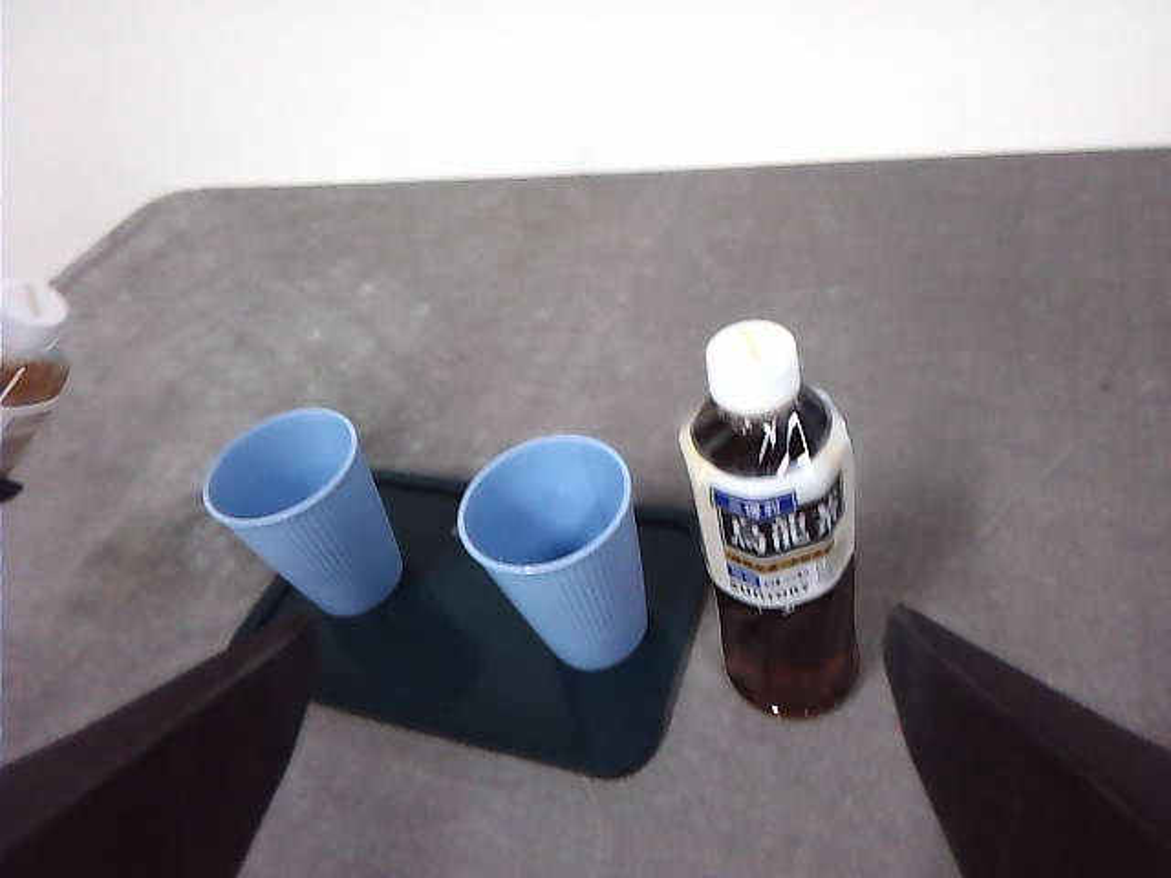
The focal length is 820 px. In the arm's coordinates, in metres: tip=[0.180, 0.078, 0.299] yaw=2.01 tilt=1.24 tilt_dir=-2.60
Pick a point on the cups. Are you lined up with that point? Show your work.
Cups: pixel (310, 507)
Going straight down, the gripper lands: below the image
Offset right in the image ≈ -0.193 m
Offset up in the image ≈ 0.214 m
Image right, in the arm's axes = (cos(yaw), sin(yaw)) = (cos(2.01), sin(2.01)) = (-0.425, 0.905)
Image up, in the arm's axes = (-sin(yaw), cos(yaw)) = (-0.905, -0.425)
Move = offset right × image right + offset up × image up = -0.193 × (-0.425, 0.905) + 0.214 × (-0.905, -0.425) = (-0.112, -0.266) m
New position = tip + move = (0.180, 0.078) + (-0.112, -0.266) = (0.068, -0.188) m
Length of the move = √((-0.112)² + (-0.266)²) = 0.289 m
Lined up (within 0.02 m)? 0.289 ≥ 0.02, so no
